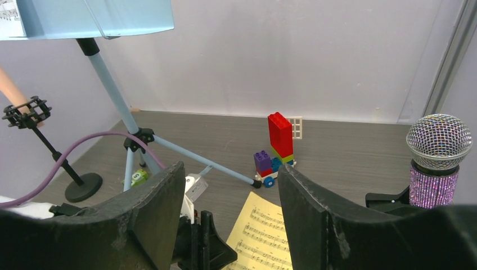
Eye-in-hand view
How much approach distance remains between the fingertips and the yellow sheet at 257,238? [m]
0.090 m
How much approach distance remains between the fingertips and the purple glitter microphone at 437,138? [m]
0.063 m
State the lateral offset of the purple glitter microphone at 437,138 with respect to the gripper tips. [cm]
19.4 cm right
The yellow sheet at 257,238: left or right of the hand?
right
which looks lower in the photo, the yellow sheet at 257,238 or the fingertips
the yellow sheet at 257,238
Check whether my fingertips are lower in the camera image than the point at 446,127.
yes
